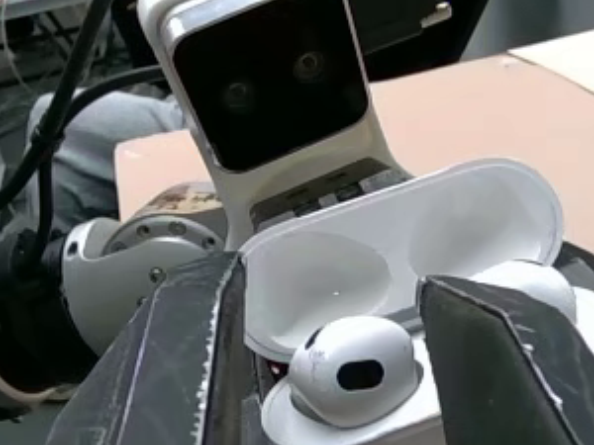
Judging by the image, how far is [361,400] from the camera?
11.9 centimetres

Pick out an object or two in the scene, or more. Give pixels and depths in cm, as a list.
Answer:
- single earbud [345,366]: 12.2 cm

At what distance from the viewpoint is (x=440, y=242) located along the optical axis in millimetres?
167

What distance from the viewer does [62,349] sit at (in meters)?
0.295

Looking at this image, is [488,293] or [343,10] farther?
[343,10]

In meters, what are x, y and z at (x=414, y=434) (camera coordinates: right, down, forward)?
(0.018, 0.032, 0.116)

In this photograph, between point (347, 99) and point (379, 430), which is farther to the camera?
point (347, 99)

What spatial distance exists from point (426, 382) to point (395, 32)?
3.82 inches

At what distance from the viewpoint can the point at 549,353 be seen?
0.072 m

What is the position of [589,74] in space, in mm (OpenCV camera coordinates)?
(256, -130, 694)

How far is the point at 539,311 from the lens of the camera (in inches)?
3.10

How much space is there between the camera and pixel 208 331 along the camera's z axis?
72mm

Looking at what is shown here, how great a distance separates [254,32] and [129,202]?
1.516ft

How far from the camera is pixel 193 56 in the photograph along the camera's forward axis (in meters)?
0.171

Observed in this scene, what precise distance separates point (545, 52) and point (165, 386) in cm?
76.0

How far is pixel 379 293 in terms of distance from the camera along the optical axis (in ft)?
0.545

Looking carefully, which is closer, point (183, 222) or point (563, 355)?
point (563, 355)

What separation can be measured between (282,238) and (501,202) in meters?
0.047
